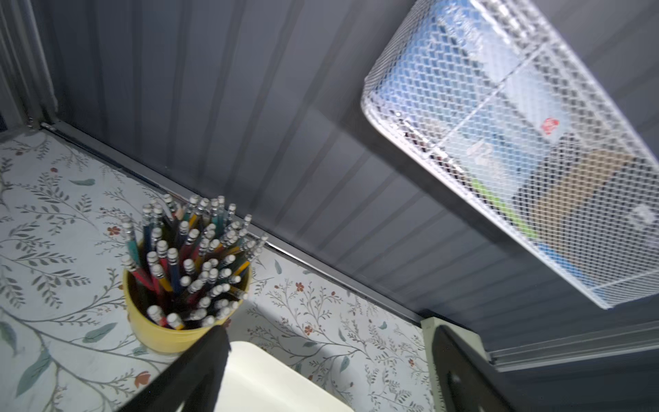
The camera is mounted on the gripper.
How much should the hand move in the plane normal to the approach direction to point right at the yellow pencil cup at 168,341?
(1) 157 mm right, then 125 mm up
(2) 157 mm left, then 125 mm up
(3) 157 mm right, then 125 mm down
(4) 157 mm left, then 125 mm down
4
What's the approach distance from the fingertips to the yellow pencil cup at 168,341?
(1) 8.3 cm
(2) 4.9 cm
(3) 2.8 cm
1
